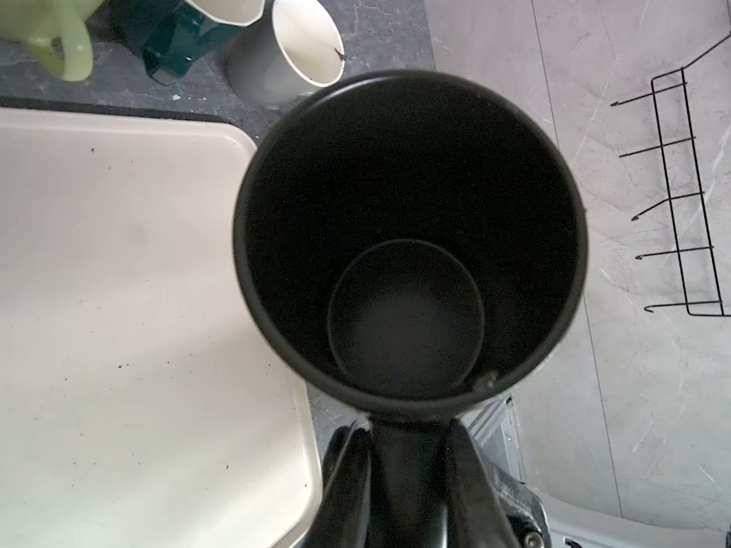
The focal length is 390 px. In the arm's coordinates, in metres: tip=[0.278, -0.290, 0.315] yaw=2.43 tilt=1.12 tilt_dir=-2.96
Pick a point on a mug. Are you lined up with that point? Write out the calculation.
Mug: at (172, 14)
Where the gripper would land, going straight down: (67, 398)
Gap right in the image ≈ -0.013 m, ignoring height (the point only appears right of the landing spot because of the viewpoint)
Gap up in the image ≈ 0.233 m
Image right, in the arm's axes = (cos(yaw), sin(yaw)) = (cos(2.43), sin(2.43)) = (-0.757, 0.653)
Image up, in the arm's axes = (-sin(yaw), cos(yaw)) = (-0.653, -0.757)
Move = gap right × image right + gap up × image up = -0.013 × (-0.757, 0.653) + 0.233 × (-0.653, -0.757) = (-0.142, -0.185) m
Goal = tip + move = (0.278, -0.290) + (-0.142, -0.185) = (0.136, -0.475) m
Distance to move = √((-0.142)² + (-0.185)²) = 0.233 m
Lined up (within 0.02 m)? 0.233 ≥ 0.02, so no
